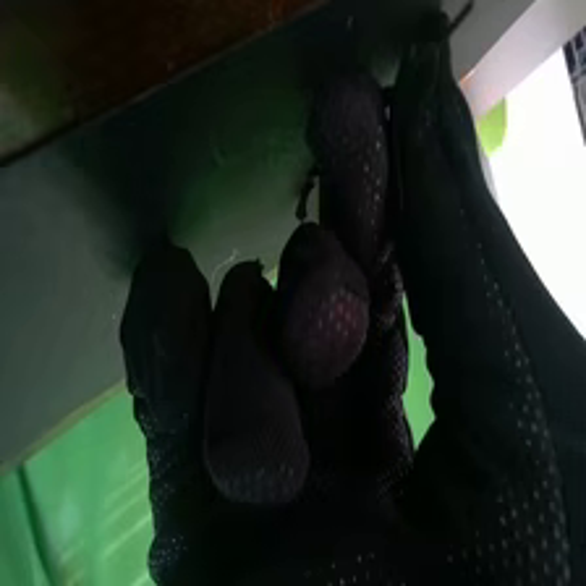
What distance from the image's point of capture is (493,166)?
7.820 feet

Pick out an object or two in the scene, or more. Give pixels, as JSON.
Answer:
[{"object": "thin dark twig", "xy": [302, 207]}]

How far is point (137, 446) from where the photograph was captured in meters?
1.166

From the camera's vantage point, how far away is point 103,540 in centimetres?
113.6

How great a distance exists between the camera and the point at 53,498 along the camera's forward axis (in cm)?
110.2

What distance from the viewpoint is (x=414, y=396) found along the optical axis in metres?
1.287

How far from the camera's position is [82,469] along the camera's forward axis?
112.1cm
